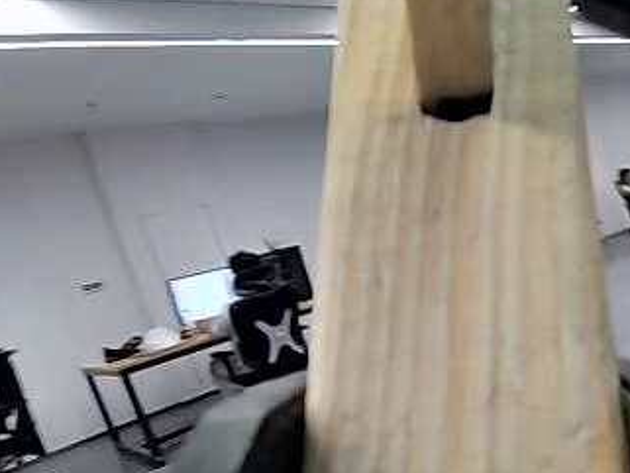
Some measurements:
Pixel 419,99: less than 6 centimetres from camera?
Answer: no
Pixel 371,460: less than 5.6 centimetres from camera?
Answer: no
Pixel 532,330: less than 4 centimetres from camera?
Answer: no
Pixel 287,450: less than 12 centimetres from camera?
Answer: yes
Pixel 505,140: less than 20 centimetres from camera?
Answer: yes
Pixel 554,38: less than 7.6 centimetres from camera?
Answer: no
